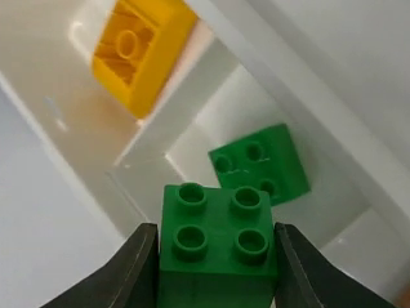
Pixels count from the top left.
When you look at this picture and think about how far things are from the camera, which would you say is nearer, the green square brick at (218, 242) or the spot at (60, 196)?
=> green square brick at (218, 242)
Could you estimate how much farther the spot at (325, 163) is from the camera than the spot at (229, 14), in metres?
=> 0.036
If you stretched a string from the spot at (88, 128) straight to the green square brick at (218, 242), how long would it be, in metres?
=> 0.127
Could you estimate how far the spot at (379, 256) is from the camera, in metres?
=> 0.208
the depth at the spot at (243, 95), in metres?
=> 0.232
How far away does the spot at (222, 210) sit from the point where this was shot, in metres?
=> 0.142
